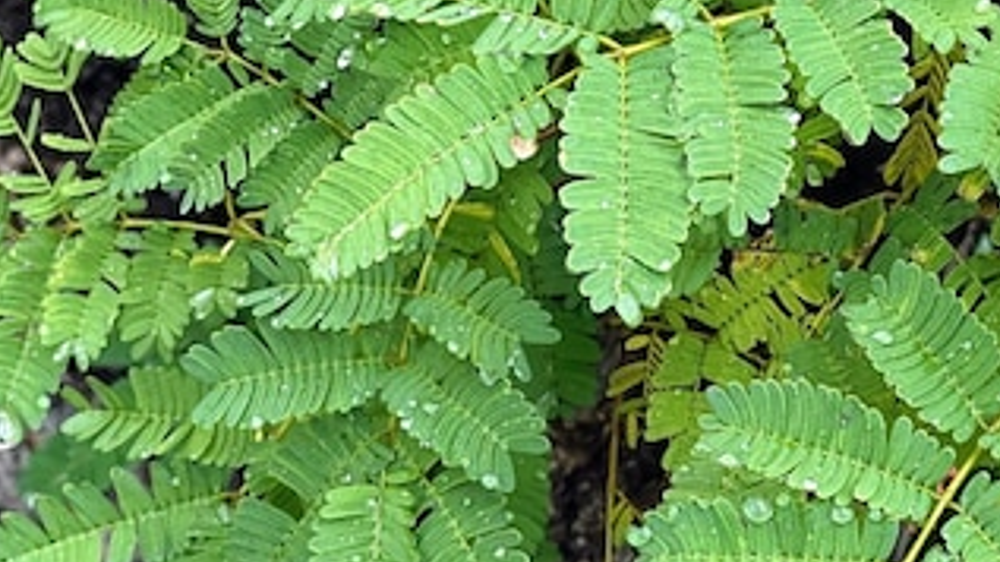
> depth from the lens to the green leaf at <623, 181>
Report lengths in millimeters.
Around 483 mm.
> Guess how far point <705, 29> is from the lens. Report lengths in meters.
Around 0.491 m.
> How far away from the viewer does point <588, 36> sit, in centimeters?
Roughly 49.4 cm.
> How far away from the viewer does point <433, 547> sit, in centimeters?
Maybe 52.7 cm.
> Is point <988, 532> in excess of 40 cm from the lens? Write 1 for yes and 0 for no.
1
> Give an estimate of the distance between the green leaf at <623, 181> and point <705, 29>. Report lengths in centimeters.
That's roughly 3.3 cm.
